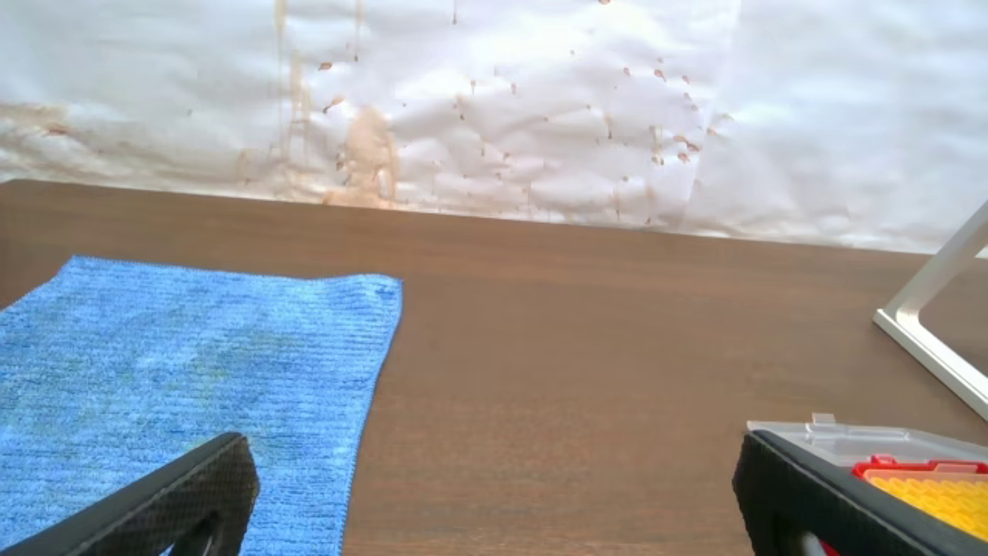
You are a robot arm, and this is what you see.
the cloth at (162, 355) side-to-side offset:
24.3 cm left
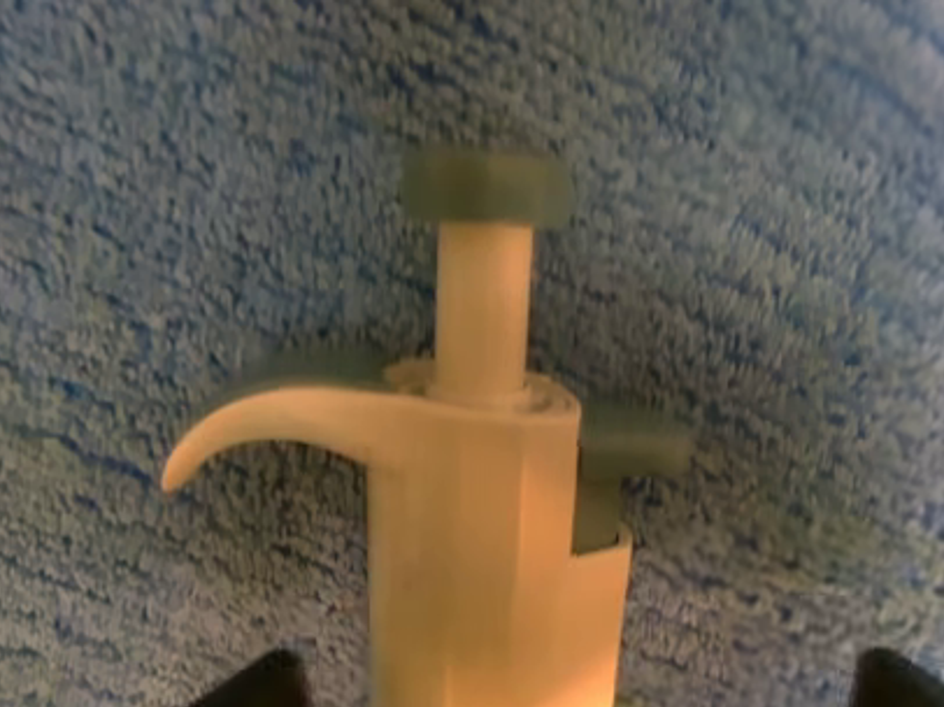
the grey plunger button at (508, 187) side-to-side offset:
0.8 cm left
